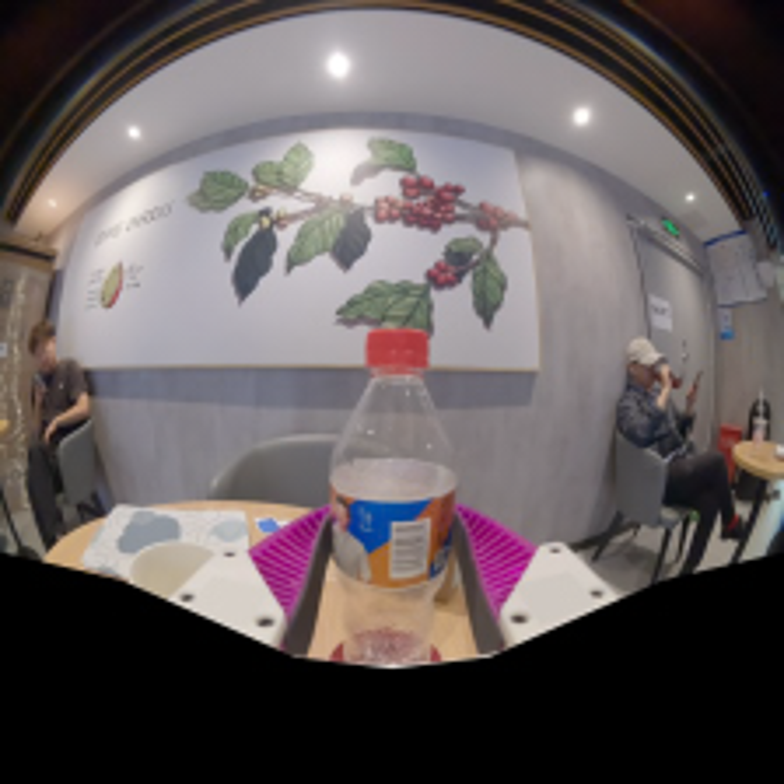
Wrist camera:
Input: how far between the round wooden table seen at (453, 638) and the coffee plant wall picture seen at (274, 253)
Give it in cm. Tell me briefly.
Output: About 133.2 centimeters, straight-line.
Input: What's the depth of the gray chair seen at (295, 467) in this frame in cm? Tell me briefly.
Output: About 105.7 centimeters from the camera.
